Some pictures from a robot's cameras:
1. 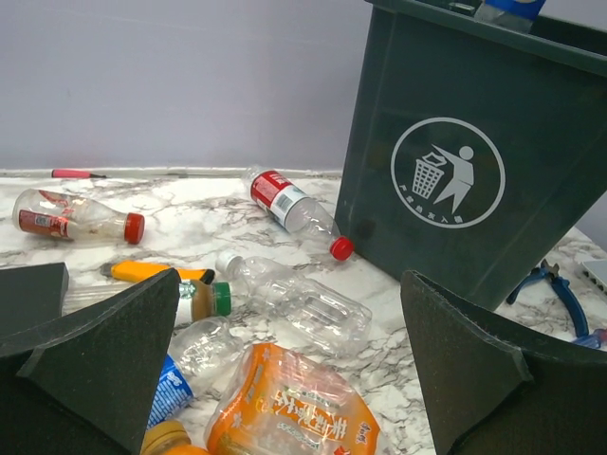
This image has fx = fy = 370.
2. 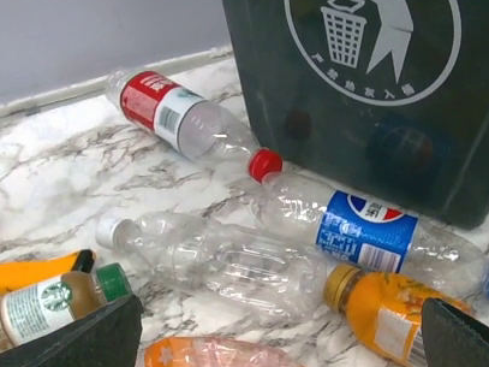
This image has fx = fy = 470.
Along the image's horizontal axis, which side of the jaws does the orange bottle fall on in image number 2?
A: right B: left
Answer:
A
